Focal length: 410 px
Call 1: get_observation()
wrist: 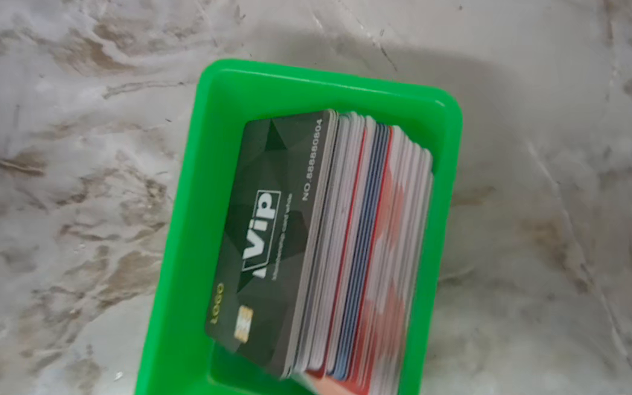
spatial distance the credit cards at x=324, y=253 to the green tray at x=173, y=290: 56 millimetres
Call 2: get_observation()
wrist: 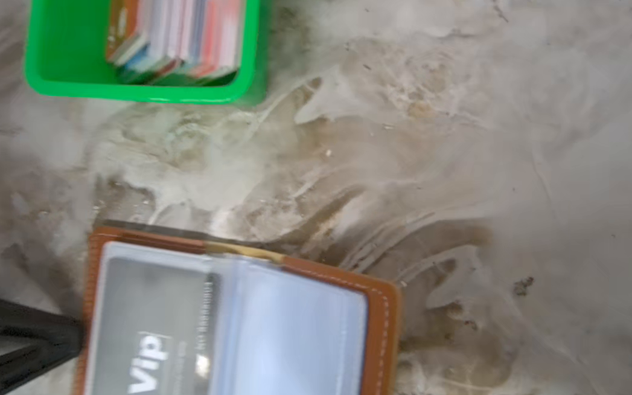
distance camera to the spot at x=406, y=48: 177 millimetres
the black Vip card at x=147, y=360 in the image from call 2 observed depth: 178 millimetres
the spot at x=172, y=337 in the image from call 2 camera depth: 176 millimetres
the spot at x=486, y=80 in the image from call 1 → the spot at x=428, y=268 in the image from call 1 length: 88 millimetres
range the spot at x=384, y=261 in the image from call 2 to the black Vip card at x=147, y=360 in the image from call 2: 111 millimetres
